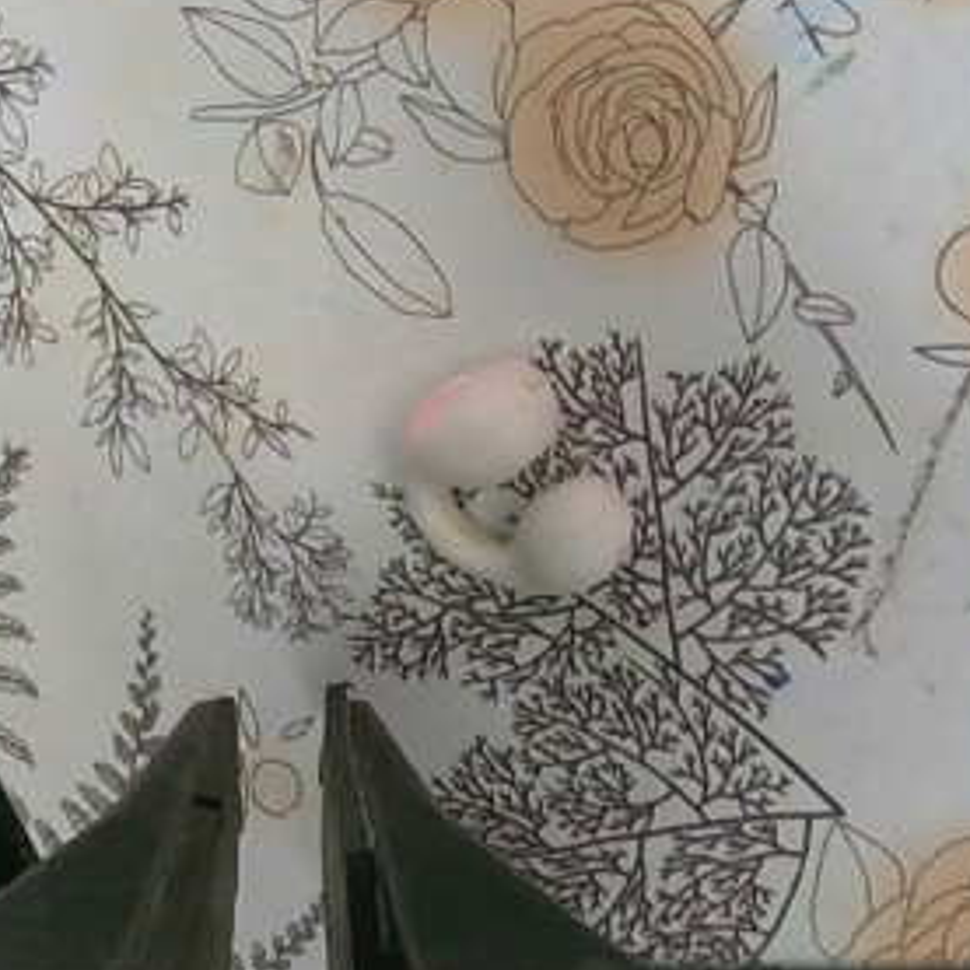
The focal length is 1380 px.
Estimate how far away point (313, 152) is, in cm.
16.5
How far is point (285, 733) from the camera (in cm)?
17.6
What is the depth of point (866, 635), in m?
0.148
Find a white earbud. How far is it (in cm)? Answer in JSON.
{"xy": [481, 425], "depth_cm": 15.7}
